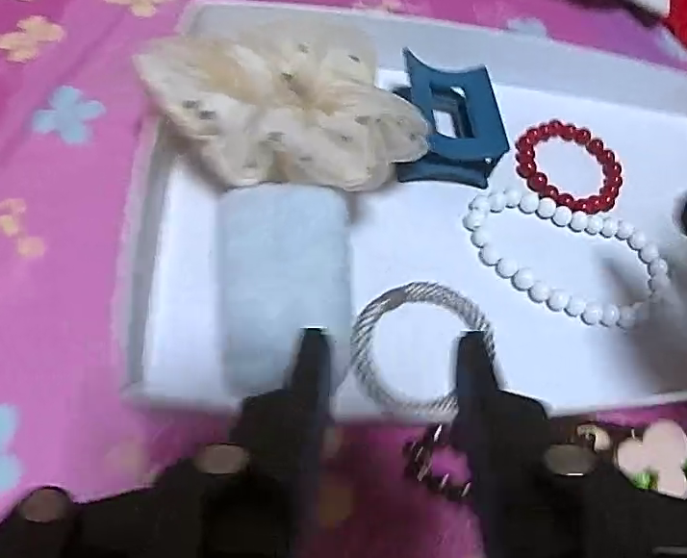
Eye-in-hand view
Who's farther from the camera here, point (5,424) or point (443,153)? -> Point (443,153) is more distant.
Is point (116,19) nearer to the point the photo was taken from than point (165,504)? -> no
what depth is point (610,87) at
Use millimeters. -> That's 331mm.
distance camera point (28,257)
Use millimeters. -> Point (28,257) sits about 225mm away.
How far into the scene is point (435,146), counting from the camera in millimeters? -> 255mm, roughly.
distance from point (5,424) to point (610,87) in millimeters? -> Around 369mm.
